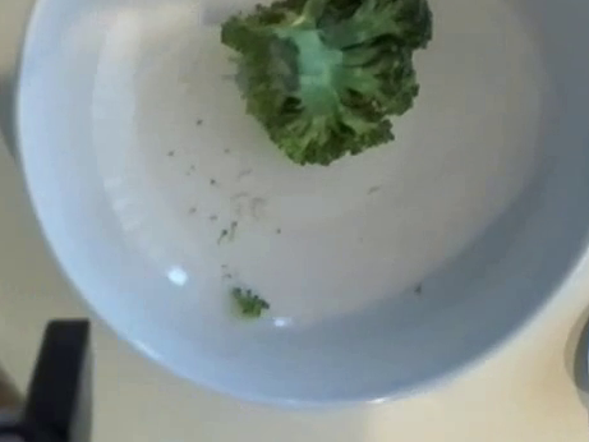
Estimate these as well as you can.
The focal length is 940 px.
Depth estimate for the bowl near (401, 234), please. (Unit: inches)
around 13.1 in
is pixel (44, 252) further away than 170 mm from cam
yep
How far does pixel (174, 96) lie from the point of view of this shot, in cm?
around 31.3 cm
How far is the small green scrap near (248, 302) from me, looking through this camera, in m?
around 0.324 m
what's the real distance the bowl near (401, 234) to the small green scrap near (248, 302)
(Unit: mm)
around 58 mm
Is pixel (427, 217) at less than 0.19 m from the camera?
nope
